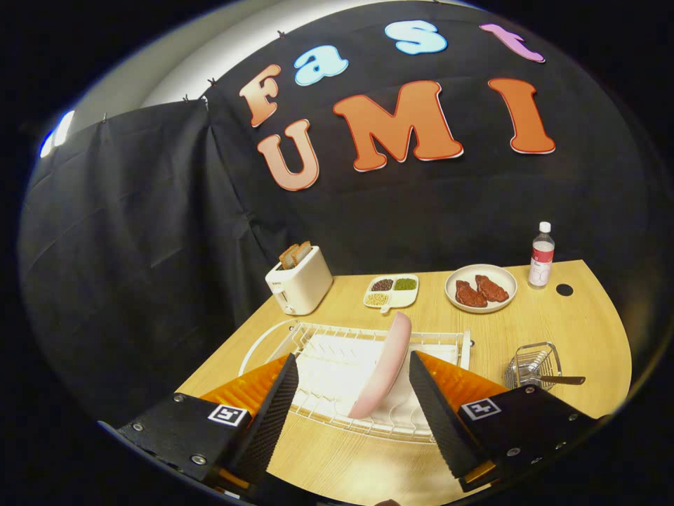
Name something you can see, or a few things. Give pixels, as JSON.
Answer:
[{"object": "dish rack", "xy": [328, 330]}, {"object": "pink plate", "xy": [384, 365]}]

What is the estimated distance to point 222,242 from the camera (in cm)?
99.2

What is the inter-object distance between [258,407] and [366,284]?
691 mm

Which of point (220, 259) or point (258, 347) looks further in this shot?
point (220, 259)

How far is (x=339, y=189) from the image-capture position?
2.519ft

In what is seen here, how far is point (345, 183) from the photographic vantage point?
2.443ft

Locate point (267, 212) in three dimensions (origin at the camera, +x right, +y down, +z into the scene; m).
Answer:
(-0.312, -0.210, 0.991)

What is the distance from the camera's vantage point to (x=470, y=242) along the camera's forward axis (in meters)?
0.641

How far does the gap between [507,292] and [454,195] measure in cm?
34.8

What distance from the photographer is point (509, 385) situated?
0.231 meters

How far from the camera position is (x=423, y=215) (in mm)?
676

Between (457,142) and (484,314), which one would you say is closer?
(484,314)

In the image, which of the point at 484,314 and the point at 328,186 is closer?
the point at 484,314

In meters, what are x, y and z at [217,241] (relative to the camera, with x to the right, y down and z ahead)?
(-0.559, -0.067, 0.980)

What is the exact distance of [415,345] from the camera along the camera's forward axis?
420 mm

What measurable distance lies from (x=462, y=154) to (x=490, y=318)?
499mm

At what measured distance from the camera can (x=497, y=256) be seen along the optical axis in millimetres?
613

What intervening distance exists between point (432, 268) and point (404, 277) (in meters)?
0.145
